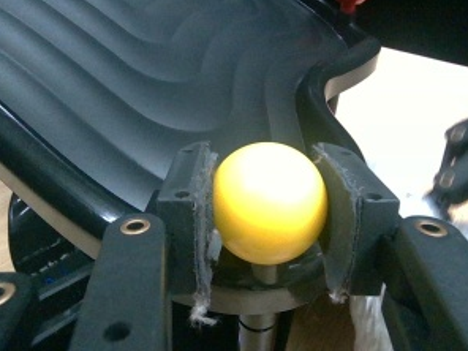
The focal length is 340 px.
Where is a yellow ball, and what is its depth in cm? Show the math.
Position in the image: (269, 190)
Edge pixels: (270, 143), (270, 264)
Size in the image = 264 - 143 = 121 px
True size: about 3.3 cm
Distance from the camera = focal length * true size / size in the image = 340 * 3.3 / 121 = 9.3 cm
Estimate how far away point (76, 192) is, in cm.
10.5
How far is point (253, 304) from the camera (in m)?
0.10
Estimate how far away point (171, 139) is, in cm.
16.4
